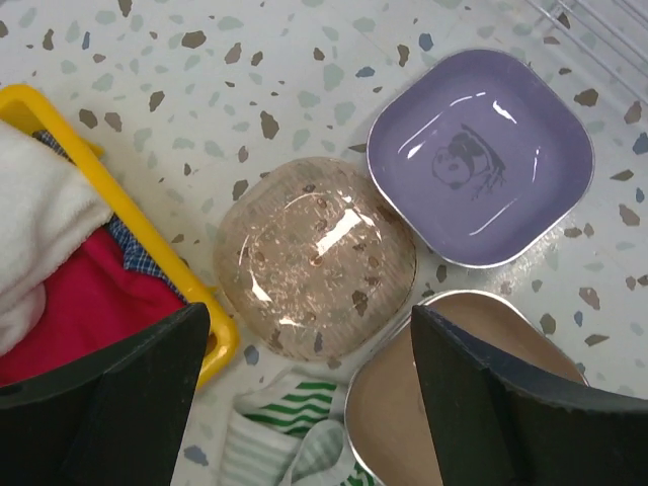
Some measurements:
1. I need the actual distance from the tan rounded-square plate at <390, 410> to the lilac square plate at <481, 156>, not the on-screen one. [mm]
Approx. 209mm
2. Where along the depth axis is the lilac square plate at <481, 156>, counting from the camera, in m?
Approx. 0.317m
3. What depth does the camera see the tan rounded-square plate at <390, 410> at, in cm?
Approx. 28.5cm
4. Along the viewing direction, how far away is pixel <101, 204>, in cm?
Approx. 26.7cm
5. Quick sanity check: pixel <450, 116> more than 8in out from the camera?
Yes
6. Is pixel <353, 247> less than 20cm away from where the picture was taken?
No
